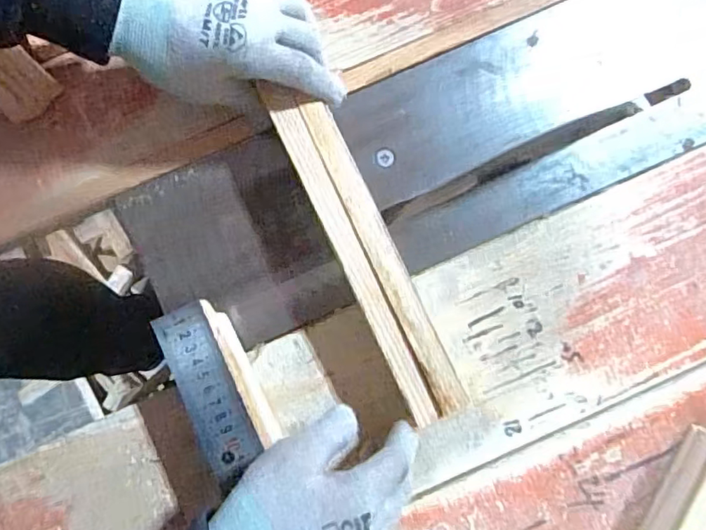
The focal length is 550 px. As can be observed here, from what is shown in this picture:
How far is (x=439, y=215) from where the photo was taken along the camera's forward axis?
0.438 m

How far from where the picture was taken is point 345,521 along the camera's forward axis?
30.7 cm

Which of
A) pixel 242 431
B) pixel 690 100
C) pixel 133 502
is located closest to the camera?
pixel 242 431

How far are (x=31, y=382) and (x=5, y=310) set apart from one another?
6.2cm

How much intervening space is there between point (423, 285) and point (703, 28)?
1.052 ft

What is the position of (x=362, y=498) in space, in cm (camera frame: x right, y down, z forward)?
(0.5, 13.2, 31.5)

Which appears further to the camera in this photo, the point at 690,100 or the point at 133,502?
the point at 690,100

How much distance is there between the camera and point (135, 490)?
16.17 inches

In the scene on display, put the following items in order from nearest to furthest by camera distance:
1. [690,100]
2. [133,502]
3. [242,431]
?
[242,431]
[133,502]
[690,100]

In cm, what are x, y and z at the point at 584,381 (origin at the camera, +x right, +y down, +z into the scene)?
(17.6, 8.8, 42.1)

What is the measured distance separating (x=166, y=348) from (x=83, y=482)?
132mm

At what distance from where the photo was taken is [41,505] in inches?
16.13

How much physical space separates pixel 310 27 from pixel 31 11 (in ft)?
0.551

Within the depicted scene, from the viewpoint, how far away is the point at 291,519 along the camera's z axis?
0.994ft

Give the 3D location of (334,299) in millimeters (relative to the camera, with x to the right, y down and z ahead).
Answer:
(-15, 27, 430)

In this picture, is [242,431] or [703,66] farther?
[703,66]

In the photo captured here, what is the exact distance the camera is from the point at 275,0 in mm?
367

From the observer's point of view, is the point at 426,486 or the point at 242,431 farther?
the point at 426,486

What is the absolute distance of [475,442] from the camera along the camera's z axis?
41.6cm

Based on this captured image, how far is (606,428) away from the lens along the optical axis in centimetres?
41.4

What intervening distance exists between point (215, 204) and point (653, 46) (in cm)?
38.3

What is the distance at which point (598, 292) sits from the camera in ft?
1.410

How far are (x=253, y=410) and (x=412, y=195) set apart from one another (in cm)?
20.1
